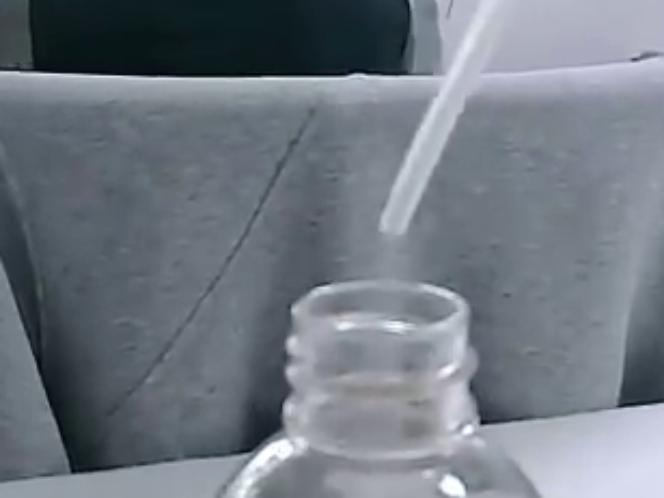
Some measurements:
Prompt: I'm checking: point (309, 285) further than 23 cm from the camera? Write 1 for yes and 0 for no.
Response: 1

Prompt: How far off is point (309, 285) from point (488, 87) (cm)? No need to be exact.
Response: Estimated: 13 cm.

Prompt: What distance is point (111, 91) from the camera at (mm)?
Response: 472 mm or so.

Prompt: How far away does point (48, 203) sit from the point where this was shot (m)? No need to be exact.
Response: I'd estimate 0.48 m.

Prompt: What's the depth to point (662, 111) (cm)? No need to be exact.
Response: I'd estimate 52 cm.

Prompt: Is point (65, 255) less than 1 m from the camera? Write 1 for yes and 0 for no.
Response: 1

